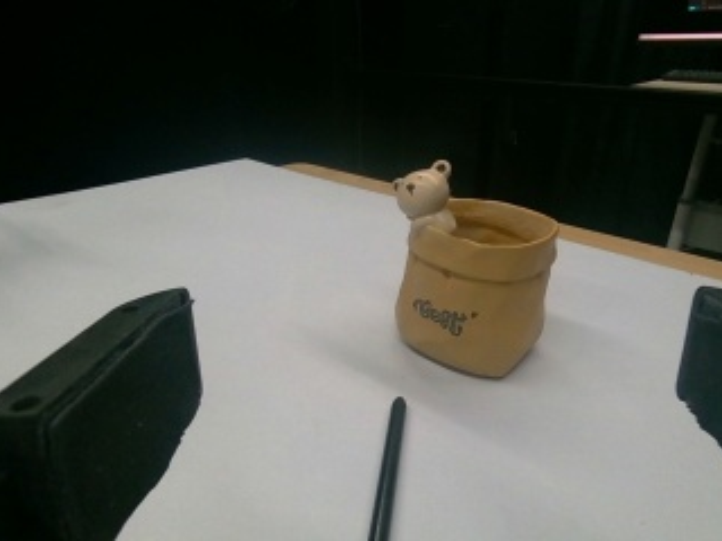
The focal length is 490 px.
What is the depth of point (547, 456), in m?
0.216
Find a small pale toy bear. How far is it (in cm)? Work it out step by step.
Position in the image: (423, 185)
Edges: (397, 201), (449, 195)
Size in the image = sqrt((449 - 397)**2 + (201 - 195)**2) = 52 px
True size ~ 2.6 cm
Distance = focal length * true size / size in the image = 490 * 2.6 / 52 = 24.5 cm
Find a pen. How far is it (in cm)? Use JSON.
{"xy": [398, 411], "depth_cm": 23.4}
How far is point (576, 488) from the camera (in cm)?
20.1
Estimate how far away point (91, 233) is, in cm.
44.9
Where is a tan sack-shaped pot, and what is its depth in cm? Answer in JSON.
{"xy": [470, 303], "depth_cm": 24.5}
